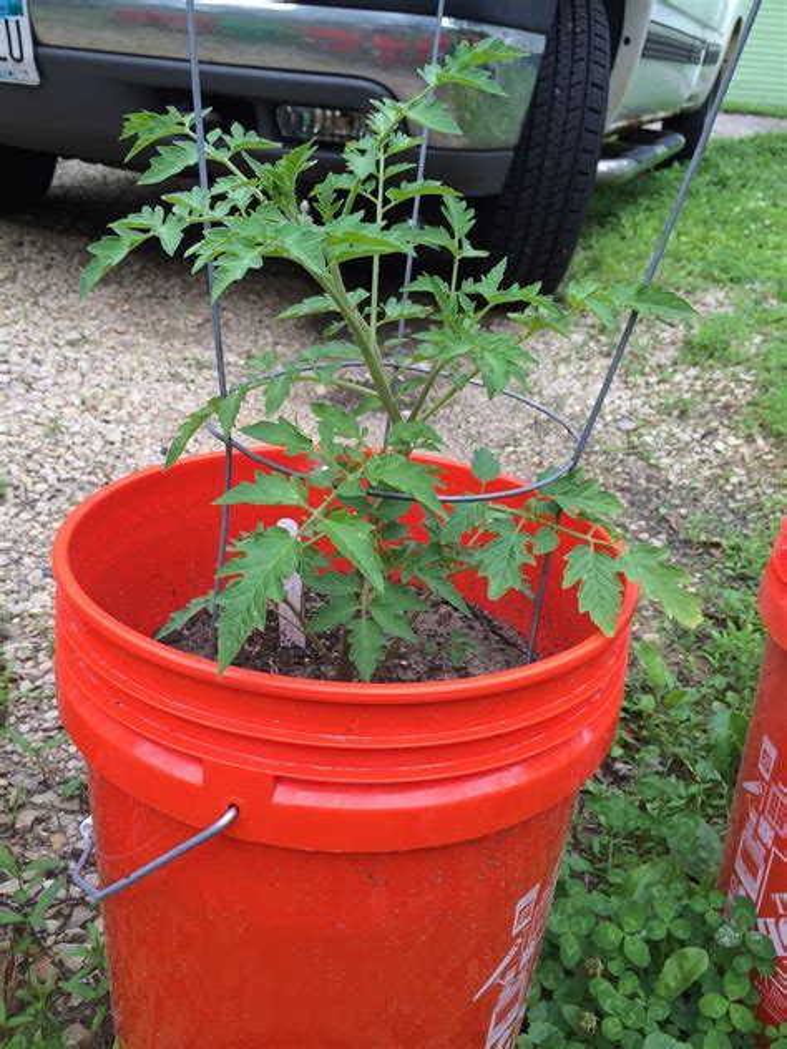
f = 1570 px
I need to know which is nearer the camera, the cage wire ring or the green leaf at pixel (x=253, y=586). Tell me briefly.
The green leaf is nearer the lens.

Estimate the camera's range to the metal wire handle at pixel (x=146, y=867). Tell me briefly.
That's 845 millimetres.

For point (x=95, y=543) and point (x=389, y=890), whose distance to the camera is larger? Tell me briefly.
Point (x=95, y=543) is the more distant one.

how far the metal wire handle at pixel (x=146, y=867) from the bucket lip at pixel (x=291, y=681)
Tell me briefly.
I get 139 millimetres.

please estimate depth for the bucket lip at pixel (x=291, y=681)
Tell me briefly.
I'd say 802 millimetres.

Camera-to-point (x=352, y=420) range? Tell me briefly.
That's 894 millimetres.

